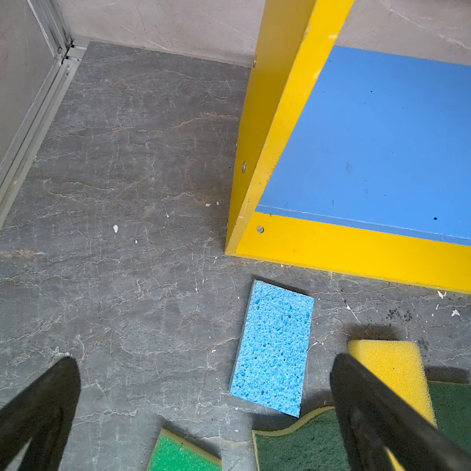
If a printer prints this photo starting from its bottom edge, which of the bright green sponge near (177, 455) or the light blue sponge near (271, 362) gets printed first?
the bright green sponge
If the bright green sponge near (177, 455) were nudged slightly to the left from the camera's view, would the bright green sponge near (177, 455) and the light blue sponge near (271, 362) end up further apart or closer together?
further apart
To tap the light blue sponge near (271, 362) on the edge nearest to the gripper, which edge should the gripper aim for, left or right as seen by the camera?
left
